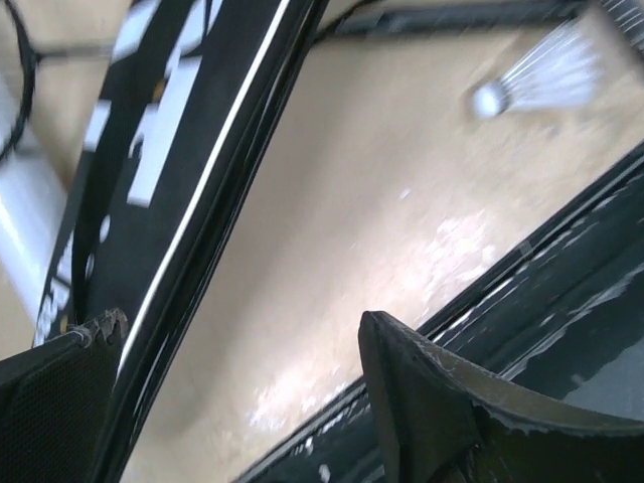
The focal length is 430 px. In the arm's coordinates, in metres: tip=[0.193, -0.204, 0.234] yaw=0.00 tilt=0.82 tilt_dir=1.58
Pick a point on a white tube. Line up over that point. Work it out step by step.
White tube: pixel (17, 203)
Spot straight below the gripper: (264, 273)
Offset right in the picture ≈ -0.173 m
Offset up in the picture ≈ 0.053 m
Picture right, in the arm's axes = (cos(yaw), sin(yaw)) = (cos(0.00), sin(0.00)) = (1.000, 0.000)
Picture up, in the arm's axes = (-sin(yaw), cos(yaw)) = (0.000, 1.000)
Move = offset right * picture right + offset up * picture up = -0.173 * (1.000, 0.000) + 0.053 * (0.000, 1.000) = (-0.173, 0.053) m
Target = tip + move = (0.193, -0.204) + (-0.173, 0.053) = (0.020, -0.151) m
Length of the move = sqrt((-0.173)^2 + 0.053^2) = 0.181 m
Lined up before the move (within 0.02 m)? 0.181 >= 0.02, so no
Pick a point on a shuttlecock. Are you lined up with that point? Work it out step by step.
Shuttlecock: pixel (550, 81)
Spot straight below the gripper: (264, 273)
Offset right in the picture ≈ 0.214 m
Offset up in the picture ≈ 0.149 m
Picture right, in the arm's axes = (cos(yaw), sin(yaw)) = (cos(0.00), sin(0.00)) = (1.000, 0.000)
Picture up, in the arm's axes = (-sin(yaw), cos(yaw)) = (0.000, 1.000)
Move = offset right * picture right + offset up * picture up = 0.214 * (1.000, 0.000) + 0.149 * (0.000, 1.000) = (0.214, 0.149) m
Target = tip + move = (0.193, -0.204) + (0.214, 0.149) = (0.407, -0.055) m
Length of the move = sqrt(0.214^2 + 0.149^2) = 0.261 m
Lined up (within 0.02 m)? 0.261 >= 0.02, so no
